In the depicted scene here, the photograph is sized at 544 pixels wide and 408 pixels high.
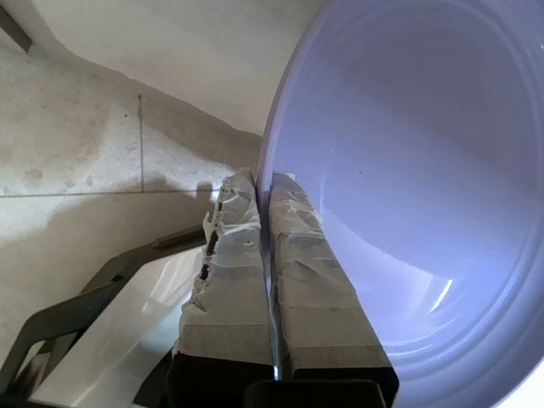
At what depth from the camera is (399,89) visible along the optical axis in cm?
17.7

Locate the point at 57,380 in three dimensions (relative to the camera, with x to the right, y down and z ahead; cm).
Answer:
(-22.3, 18.4, 38.9)

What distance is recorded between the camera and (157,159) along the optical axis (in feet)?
2.04

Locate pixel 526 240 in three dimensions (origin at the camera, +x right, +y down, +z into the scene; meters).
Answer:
(0.129, 0.019, 0.218)

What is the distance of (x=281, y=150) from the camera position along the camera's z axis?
0.15 metres

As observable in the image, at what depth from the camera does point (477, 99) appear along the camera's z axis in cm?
19.6

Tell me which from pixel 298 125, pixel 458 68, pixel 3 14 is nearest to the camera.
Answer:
pixel 298 125

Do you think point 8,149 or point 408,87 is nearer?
point 408,87

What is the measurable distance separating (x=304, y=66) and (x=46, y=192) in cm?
54.9

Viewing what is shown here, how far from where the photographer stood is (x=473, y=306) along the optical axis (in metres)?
0.21

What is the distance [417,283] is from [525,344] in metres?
0.06

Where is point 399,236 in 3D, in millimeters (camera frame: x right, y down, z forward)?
(58, 15, 191)

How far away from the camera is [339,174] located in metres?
0.17

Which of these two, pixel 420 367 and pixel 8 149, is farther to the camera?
pixel 8 149

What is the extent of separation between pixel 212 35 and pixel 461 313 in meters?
0.20

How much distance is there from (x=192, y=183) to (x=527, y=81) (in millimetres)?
515

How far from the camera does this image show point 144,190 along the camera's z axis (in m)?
0.62

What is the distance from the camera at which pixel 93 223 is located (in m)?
0.60

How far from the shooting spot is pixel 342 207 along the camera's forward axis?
0.575 ft

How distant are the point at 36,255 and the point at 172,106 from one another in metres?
0.31

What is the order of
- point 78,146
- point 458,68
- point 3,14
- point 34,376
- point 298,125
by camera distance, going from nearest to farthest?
1. point 298,125
2. point 458,68
3. point 3,14
4. point 34,376
5. point 78,146

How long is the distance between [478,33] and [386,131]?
5.9 centimetres

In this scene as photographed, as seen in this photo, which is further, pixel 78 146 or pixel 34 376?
pixel 78 146
